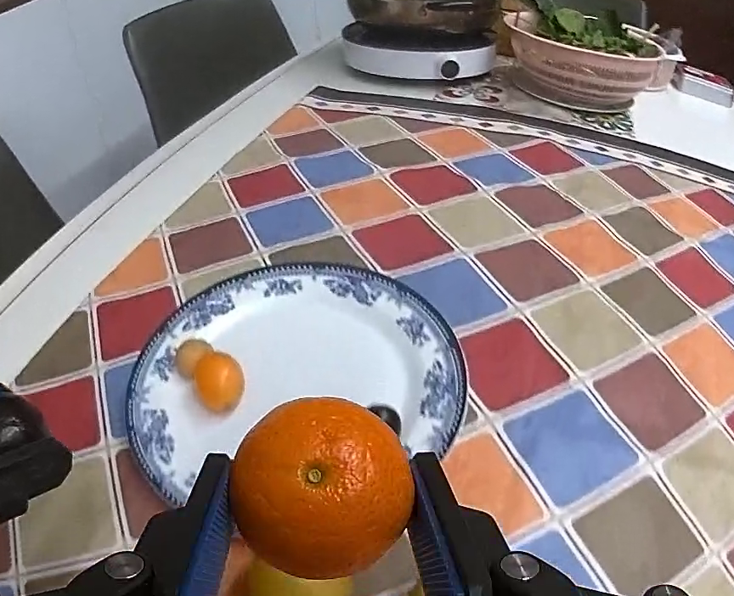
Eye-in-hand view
- Please report the distance between the lens and the point at (178, 140).
1: 25 inches 2: 40 inches
- 1
- Let me know the depth of the point at (246, 398).
1: 6 inches 2: 3 inches 3: 13 inches 4: 26 inches
- 3
- More than 40 inches between the camera and the point at (286, 217)?
1: No 2: Yes
- 1
- From where this photo was taken, how far away is the point at (9, 162)?
1: 60 inches 2: 28 inches
- 2
- How far does the camera sit from the point at (192, 119)?
1: 23 inches 2: 33 inches
- 2
- Give an estimate of the distance between the point at (694, 389) and the point at (246, 398).
1: 12 inches 2: 19 inches
- 1
